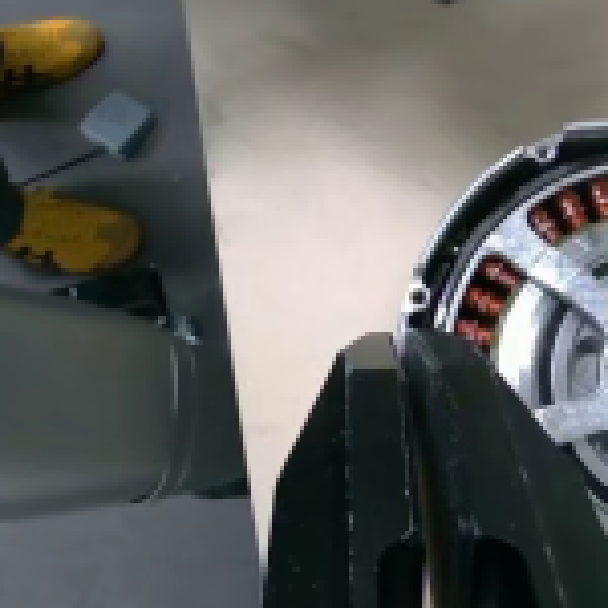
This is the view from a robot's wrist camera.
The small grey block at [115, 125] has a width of 7.8 centimeters.
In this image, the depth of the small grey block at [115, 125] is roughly 83.7 centimeters.
